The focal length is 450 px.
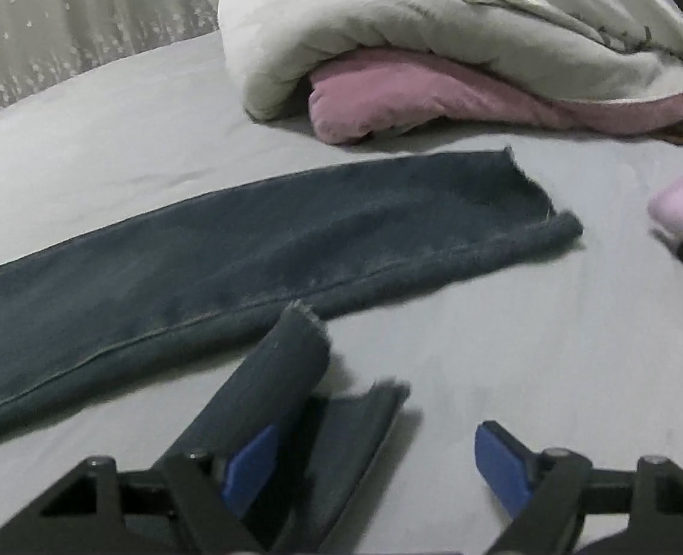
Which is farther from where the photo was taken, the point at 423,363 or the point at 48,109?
the point at 48,109

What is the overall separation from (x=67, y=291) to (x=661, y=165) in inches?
21.34

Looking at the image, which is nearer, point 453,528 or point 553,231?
point 453,528

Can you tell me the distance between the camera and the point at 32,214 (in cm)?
41.7

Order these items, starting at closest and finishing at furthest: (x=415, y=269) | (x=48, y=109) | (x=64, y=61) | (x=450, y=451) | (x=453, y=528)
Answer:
(x=453, y=528)
(x=450, y=451)
(x=415, y=269)
(x=48, y=109)
(x=64, y=61)

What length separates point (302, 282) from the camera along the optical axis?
0.26 m

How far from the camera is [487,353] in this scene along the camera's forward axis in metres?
0.22

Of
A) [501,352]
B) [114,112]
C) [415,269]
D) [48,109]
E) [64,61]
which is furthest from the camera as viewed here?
[64,61]

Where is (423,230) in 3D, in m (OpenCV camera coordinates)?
(0.052, -0.031, 0.284)

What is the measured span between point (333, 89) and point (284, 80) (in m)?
0.07

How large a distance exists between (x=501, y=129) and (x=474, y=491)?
362mm

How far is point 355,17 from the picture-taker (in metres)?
0.35

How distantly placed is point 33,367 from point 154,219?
0.476 feet

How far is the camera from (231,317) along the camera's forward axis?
0.24 m

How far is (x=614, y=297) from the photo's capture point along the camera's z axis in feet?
0.77

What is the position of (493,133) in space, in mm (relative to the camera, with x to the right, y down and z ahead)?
(146, -144, 407)

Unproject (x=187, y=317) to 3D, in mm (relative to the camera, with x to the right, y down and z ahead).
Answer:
(-87, 21, 241)

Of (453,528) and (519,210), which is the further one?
(519,210)

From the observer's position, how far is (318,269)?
263 mm

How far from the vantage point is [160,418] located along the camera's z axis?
20.9cm

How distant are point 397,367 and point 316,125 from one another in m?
0.29

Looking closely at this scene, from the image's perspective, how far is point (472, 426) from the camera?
0.19m

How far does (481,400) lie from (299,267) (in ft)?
0.42
